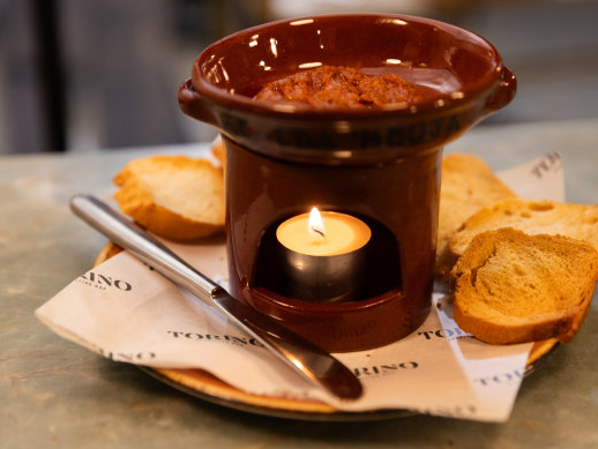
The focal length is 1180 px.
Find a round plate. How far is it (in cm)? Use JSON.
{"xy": [275, 405], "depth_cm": 44.2}
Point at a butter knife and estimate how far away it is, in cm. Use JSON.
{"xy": [222, 300], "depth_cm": 49.2}
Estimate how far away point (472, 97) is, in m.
0.444
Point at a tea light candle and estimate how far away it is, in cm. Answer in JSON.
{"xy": [322, 255], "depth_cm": 48.5}
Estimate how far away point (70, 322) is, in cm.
47.2
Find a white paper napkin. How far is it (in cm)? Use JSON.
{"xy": [225, 352], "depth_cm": 46.7}
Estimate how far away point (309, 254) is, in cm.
48.7
